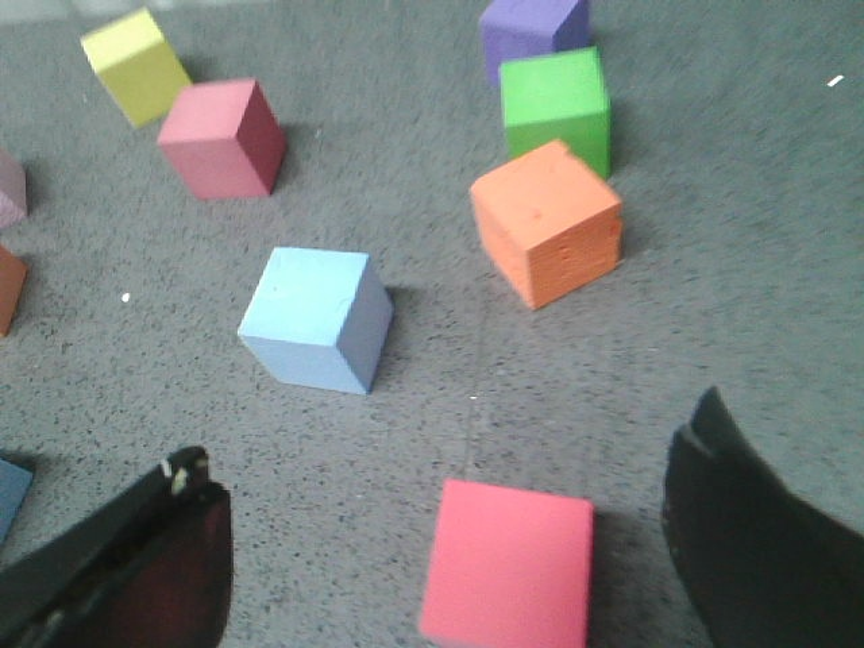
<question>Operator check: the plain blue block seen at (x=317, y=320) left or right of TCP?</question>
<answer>For the plain blue block seen at (x=317, y=320), it's left.</answer>
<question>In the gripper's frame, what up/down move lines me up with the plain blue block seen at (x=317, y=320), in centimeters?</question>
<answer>The up/down move of the end effector in its own frame that lines it up with the plain blue block seen at (x=317, y=320) is 5.9 cm down.</answer>
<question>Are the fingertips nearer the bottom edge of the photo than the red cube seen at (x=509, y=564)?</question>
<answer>No.</answer>
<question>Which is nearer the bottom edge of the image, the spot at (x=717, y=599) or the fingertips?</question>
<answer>The spot at (x=717, y=599) is closer to the bottom edge than the fingertips.</answer>
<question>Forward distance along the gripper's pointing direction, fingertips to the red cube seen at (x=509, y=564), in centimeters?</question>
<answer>11.5 cm along the approach axis.</answer>
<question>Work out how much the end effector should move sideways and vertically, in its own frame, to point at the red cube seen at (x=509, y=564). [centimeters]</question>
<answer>The in-plane displacement from the gripper axis to the red cube seen at (x=509, y=564) amounts to 2.9 cm to the right and 11.7 cm down.</answer>
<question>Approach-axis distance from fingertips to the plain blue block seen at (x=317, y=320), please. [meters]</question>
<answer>Around 0.230 m to go.</answer>
